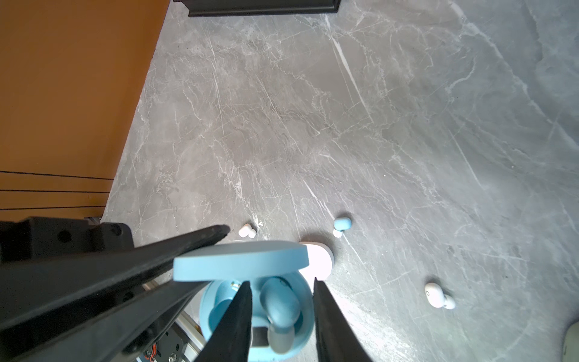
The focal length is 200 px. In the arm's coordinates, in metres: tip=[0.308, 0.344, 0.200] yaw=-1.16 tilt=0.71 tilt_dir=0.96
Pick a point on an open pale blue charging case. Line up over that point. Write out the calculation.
Open pale blue charging case: pixel (216, 310)
Spot straight below the gripper: (288, 289)
Gap right in the picture ≈ -0.040 m
Gap up in the picture ≈ -0.015 m
Picture right, in the arm's axes = (cos(yaw), sin(yaw)) = (cos(-1.16), sin(-1.16)) = (0.399, -0.917)
Picture up, in the arm's axes = (-sin(yaw), cos(yaw)) = (0.917, 0.399)
Move = gap right * picture right + gap up * picture up = -0.040 * (0.399, -0.917) + (-0.015) * (0.917, 0.399) = (-0.030, 0.031) m
New position = tip + move = (0.308, 0.344) + (-0.030, 0.031) = (0.278, 0.375) m
Distance to move = sqrt((-0.030)^2 + 0.031^2) = 0.043 m
Lined up to begin with (within 0.02 m)? 0.043 >= 0.02, so no
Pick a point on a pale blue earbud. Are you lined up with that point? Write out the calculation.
Pale blue earbud: pixel (280, 305)
Spot straight below the gripper: (288, 289)
Gap right in the picture ≈ -0.001 m
Gap up in the picture ≈ -0.006 m
Picture right, in the arm's axes = (cos(yaw), sin(yaw)) = (cos(-1.16), sin(-1.16)) = (0.399, -0.917)
Picture up, in the arm's axes = (-sin(yaw), cos(yaw)) = (0.917, 0.399)
Move = gap right * picture right + gap up * picture up = -0.001 * (0.399, -0.917) + (-0.006) * (0.917, 0.399) = (-0.006, -0.001) m
New position = tip + move = (0.308, 0.344) + (-0.006, -0.001) = (0.302, 0.343) m
Distance to move = sqrt((-0.006)^2 + (-0.001)^2) = 0.006 m
Lined up (within 0.02 m)? 0.006 < 0.02, so yes
